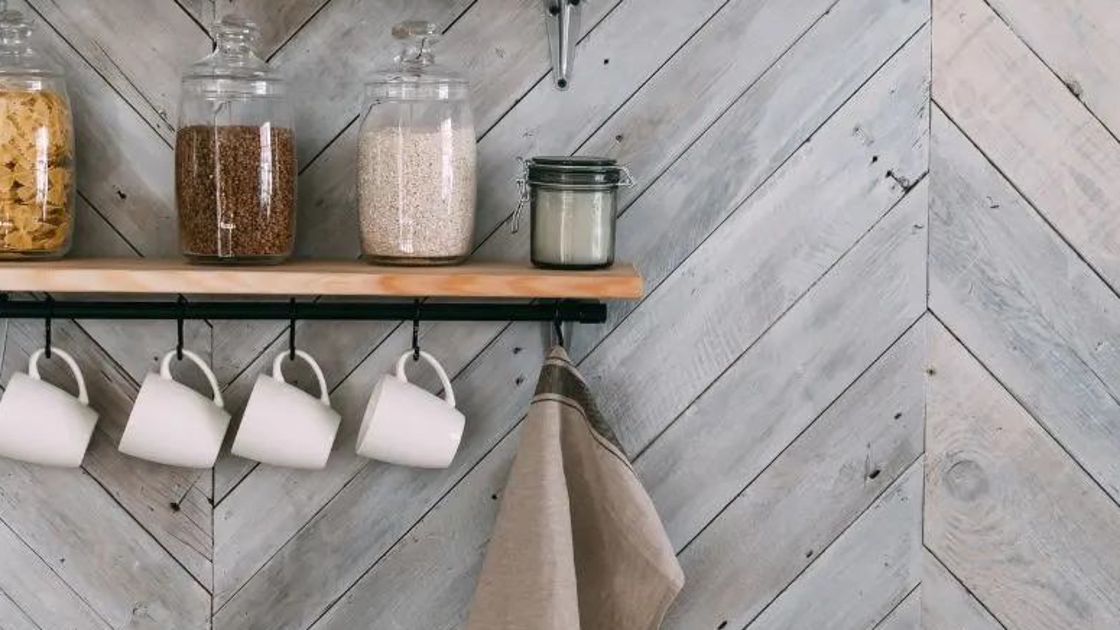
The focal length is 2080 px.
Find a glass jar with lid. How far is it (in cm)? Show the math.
Position in the image: (15, 149)
Edges: (9, 10), (18, 257)
Size in the image = √((18 − 9)² + (257 − 10)²) = 247 px
Actual size ≈ 24.2 cm
Distance = focal length × actual size ÷ size in the image = 2080 × 24.2 ÷ 247 = 203.8 cm
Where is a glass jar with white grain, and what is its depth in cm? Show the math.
Position in the image: (416, 159)
Edges: (416, 20), (416, 263)
Size in the image = 263 − 20 = 243 px
Actual size ≈ 23.9 cm
Distance = focal length × actual size ÷ size in the image = 2080 × 23.9 ÷ 243 = 204.6 cm
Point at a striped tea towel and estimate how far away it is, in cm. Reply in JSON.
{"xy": [557, 600], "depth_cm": 206.2}
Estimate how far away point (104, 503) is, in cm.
218.1
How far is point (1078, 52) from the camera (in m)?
2.187
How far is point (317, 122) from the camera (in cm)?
216.2
